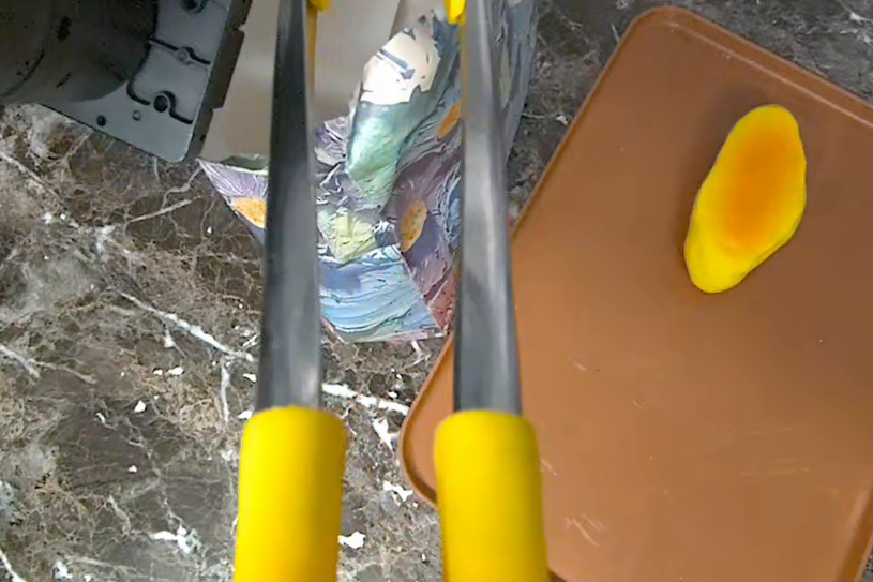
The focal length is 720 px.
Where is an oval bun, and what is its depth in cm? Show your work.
Pixel: (748, 199)
Edge pixels: (704, 291), (795, 119)
Span in pixels = sqrt((795 - 704)^2 + (291 - 119)^2) = 195 px
Real span ≈ 12.1 cm
Distance = focal length * real span / span in pixels = 720 * 12.1 / 195 = 44.7 cm
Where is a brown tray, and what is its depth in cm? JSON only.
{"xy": [698, 488], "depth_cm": 44.3}
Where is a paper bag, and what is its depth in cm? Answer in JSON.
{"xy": [387, 230], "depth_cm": 32.3}
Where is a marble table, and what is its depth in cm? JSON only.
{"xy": [53, 308], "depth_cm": 48.8}
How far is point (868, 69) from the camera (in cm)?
52.8
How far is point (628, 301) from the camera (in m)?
0.477
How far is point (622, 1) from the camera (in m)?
0.551
